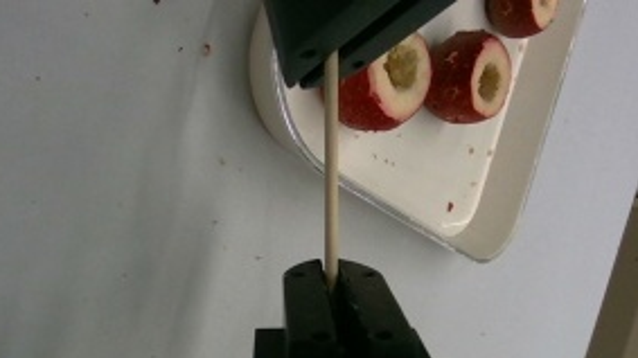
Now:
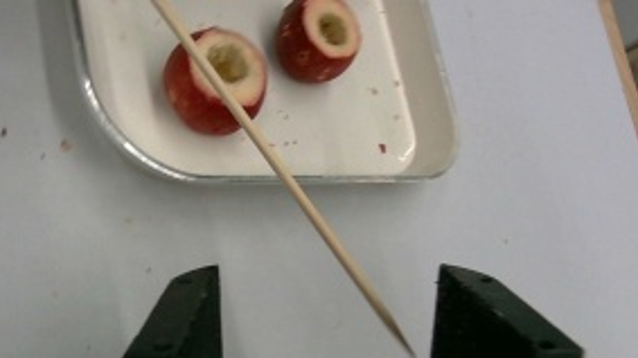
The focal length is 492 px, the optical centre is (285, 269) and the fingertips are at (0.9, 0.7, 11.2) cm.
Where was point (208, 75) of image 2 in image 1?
[381, 66]
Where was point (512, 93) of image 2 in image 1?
[554, 208]
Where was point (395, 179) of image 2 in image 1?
[448, 244]
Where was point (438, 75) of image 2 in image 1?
[529, 167]
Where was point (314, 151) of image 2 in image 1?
[402, 181]
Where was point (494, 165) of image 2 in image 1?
[510, 265]
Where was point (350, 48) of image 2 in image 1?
[492, 109]
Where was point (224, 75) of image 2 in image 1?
[389, 73]
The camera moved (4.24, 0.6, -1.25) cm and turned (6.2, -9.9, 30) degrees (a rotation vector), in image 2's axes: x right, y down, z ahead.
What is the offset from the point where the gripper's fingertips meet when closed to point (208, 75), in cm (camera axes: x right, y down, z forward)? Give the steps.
Match in image 1: (381, 66)
Lens distortion: small
Corrected for the turn = (381, 66) rotated by (-6.2, 9.9, -30) degrees = (361, 77)
Shift in x = 361 - 208 = 153 px
Pixels from centre = 361 - 285 = 76 px
Depth = (focal length * move right - pixels from centre * move ahead) / shift = (492 * 4.24 - 76 * (-1.25)) / 153 = (2086.08 - (-95)) / 153 = 2181.08 / 153 = 14.3 cm
Right of the camera = (x - centre x) * depth / focal length = (208 - 285) * 14.3 / 492 = -2.2 cm
Down from the camera = (y - centre y) * depth / focal length = (75 - 269) * 14.3 / 492 = -5.6 cm
Offset = (right, down, depth) - fingertips = (-2.2, -5.6, 14.3) - (0.9, 0.7, 11.2) = (-3.1, -6.3, 3.1) cm
Between the fingers? no
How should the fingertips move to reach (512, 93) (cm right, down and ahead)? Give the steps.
Match in image 1: (554, 208)
Lens distortion: small
Corrected for the turn = (554, 208) rotated by (-6.2, 9.9, -30) degrees = (603, 96)
Shift in x = 603 - 512 = 91 px
Pixels from centre = 603 - 285 = 318 px
Depth = (focal length * move right - pixels from centre * move ahead) / shift = (492 * 4.24 - 318 * (-1.25)) / 91 = (2086.08 - (-397.5)) / 91 = 2483.58 / 91 = 27.3 cm
Right of the camera ~ 12.8 cm
Down from the camera ~ -9.9 cm
Offset = (right, down, depth) - fingertips = (12.8, -9.9, 27.3) - (0.9, 0.7, 11.2) = (11.9, -10.6, 16.1) cm
Between the fingers? no
